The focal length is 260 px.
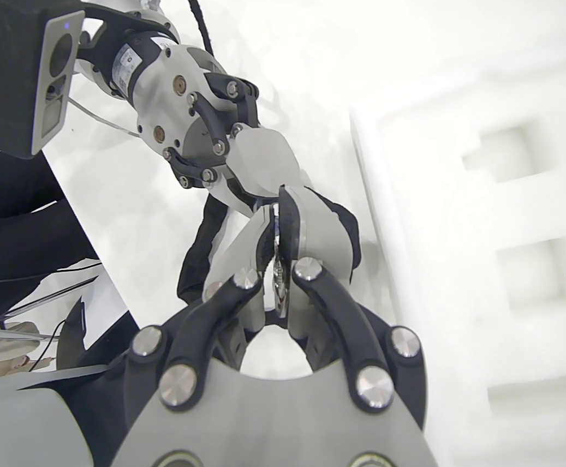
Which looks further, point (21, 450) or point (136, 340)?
point (21, 450)

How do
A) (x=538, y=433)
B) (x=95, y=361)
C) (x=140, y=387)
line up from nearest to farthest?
(x=140, y=387), (x=538, y=433), (x=95, y=361)

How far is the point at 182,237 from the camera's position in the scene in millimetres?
302

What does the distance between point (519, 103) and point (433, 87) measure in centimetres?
6.3

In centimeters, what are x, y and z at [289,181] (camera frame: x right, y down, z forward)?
(0.2, -3.1, 15.7)

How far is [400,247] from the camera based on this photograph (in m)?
0.19

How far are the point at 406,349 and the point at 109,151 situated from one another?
39.5 centimetres

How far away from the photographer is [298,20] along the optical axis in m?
0.25

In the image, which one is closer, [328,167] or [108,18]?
[108,18]

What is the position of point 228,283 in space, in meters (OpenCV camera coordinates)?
(-0.017, 0.015, 0.082)

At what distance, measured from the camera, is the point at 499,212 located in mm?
179

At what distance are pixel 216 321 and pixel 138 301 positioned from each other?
0.30m

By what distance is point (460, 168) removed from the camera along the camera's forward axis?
185 millimetres

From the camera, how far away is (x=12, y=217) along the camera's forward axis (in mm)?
538

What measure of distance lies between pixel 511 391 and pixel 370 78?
0.28 m

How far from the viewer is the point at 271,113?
26.2cm

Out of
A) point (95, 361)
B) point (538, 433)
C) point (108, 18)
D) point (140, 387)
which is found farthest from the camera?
point (95, 361)

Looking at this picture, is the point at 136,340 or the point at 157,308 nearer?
the point at 136,340

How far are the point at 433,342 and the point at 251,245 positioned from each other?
165mm

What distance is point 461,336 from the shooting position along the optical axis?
18.9 cm

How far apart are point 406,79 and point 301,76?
0.336ft

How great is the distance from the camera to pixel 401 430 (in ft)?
0.18

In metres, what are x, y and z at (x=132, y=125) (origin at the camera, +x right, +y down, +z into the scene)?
(-0.194, -0.137, 0.318)
